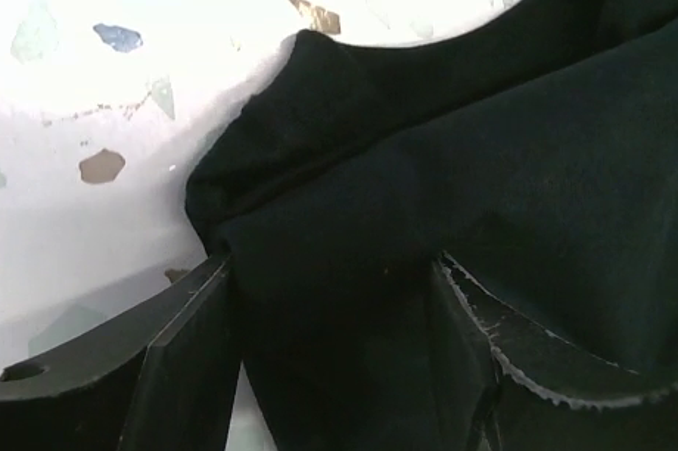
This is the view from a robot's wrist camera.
end effector lateral offset to the black t-shirt located at (x=550, y=145):
6 centimeters right
fingertip plane to the black t-shirt located at (x=550, y=145):
3 centimeters
